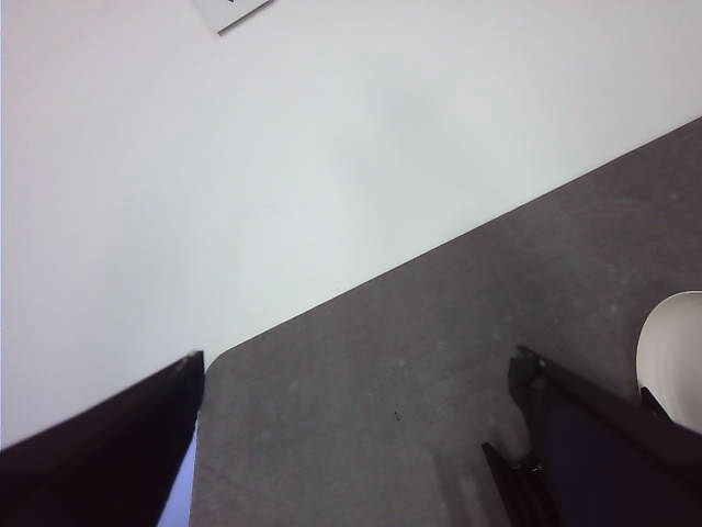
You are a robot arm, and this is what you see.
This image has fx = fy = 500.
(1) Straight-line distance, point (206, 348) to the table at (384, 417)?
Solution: Approx. 413 mm
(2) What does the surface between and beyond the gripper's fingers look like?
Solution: A flat, dark grey surface
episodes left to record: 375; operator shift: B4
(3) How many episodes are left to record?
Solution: 375 episodes
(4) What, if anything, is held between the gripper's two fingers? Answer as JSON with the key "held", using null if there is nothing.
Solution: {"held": null}
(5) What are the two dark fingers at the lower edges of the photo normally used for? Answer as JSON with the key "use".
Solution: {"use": "gripping objects"}
